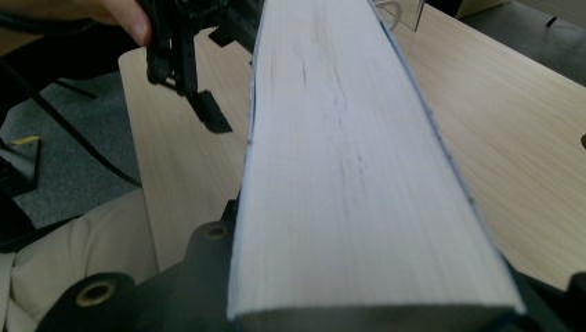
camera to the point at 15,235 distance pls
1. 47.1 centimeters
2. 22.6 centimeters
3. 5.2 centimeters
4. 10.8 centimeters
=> 1. 47.1 centimeters
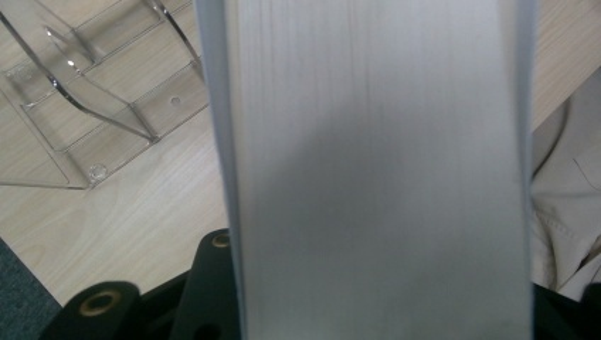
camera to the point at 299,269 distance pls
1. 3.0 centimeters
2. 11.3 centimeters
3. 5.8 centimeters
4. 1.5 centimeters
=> 3. 5.8 centimeters
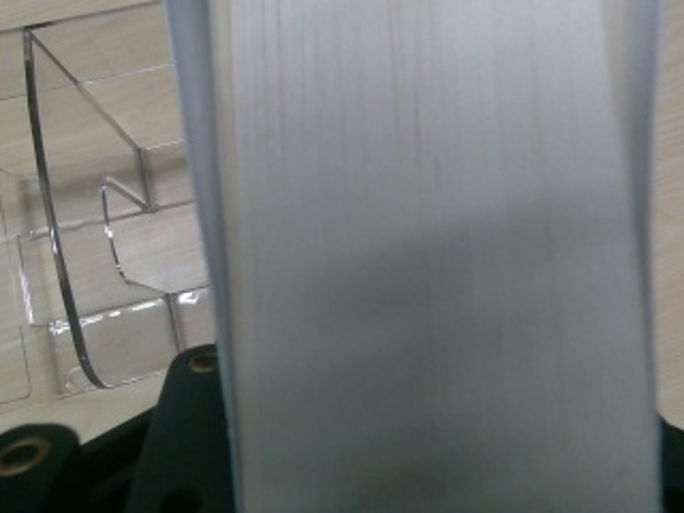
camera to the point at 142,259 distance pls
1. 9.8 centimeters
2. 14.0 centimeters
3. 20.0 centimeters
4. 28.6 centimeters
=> 4. 28.6 centimeters
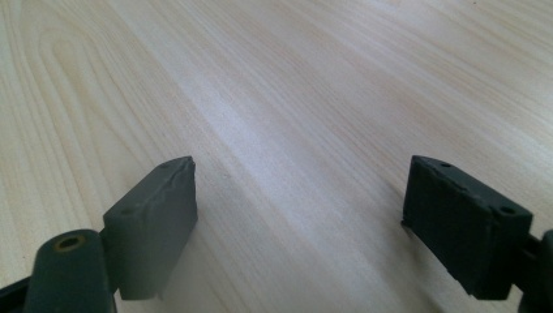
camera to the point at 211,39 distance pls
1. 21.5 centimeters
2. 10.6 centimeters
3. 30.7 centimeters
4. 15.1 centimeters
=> 4. 15.1 centimeters
